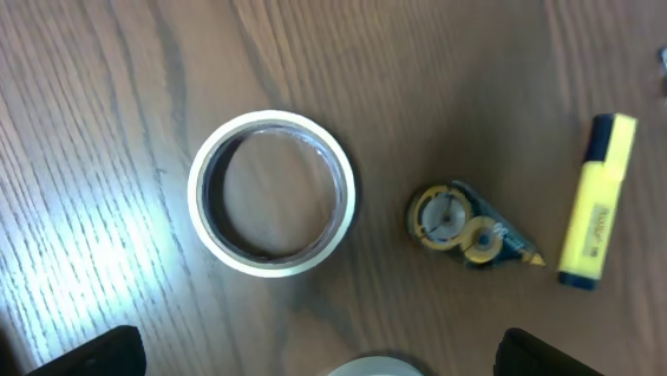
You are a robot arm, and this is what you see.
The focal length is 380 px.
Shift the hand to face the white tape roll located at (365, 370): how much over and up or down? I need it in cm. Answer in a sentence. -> Shift it 3.0 cm to the right and 12.0 cm down.
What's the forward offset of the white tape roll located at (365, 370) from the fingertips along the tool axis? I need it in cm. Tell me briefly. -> Around 10.0 cm forward.
